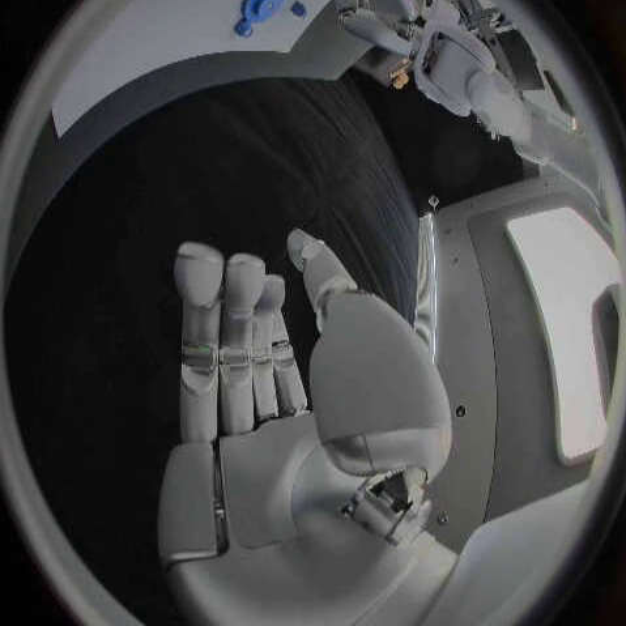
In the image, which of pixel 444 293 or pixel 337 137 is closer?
pixel 337 137

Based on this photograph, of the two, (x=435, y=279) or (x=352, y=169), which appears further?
(x=435, y=279)

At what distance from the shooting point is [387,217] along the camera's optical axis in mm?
1289

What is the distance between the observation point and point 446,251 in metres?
1.723

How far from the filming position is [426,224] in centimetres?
214.4

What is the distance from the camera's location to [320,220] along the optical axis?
745 millimetres

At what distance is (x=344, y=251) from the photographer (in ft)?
2.830

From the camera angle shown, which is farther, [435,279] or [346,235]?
[435,279]

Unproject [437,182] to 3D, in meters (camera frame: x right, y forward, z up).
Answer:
(1.652, 1.752, 1.379)

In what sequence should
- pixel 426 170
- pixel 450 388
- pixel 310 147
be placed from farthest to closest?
pixel 426 170 > pixel 450 388 > pixel 310 147

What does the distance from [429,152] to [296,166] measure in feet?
6.415

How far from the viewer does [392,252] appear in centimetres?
133.5

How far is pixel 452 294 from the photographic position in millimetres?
1466

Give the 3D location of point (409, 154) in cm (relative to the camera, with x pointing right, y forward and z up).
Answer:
(117.7, 161.6, 152.4)

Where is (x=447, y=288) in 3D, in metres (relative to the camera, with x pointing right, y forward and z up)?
(1.425, 1.547, 0.208)

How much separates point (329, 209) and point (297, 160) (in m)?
0.244

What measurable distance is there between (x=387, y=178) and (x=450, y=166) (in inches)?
43.26

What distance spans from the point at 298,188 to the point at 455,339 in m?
1.602

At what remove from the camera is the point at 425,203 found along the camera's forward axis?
211.3 centimetres

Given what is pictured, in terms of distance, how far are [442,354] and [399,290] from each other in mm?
634

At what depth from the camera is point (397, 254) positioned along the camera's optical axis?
141.9cm

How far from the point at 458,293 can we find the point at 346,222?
1.402m

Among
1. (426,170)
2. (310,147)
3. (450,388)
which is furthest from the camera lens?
(426,170)
